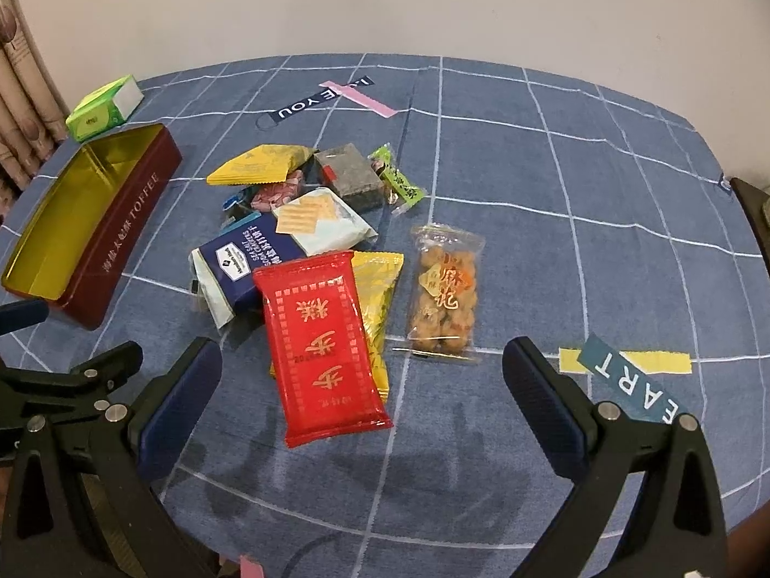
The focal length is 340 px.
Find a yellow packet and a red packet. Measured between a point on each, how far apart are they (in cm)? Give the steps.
Yellow packet: at (264, 163), depth: about 26.0 cm
Red packet: at (328, 393), depth: about 17.2 cm
Offset across the image: about 15.9 cm
Depth offset = 26.0 - 17.2 = 8.8 cm
Straight-line distance = sqrt(offset across the image^2 + depth offset^2) = sqrt(15.9^2 + 8.8^2) = 18.2 cm
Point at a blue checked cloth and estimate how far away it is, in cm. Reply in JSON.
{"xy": [607, 223], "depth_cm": 24.4}
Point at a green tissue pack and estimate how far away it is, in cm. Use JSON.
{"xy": [107, 107], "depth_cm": 41.9}
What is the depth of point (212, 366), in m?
0.095
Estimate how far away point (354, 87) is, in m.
0.401
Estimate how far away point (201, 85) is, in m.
0.480
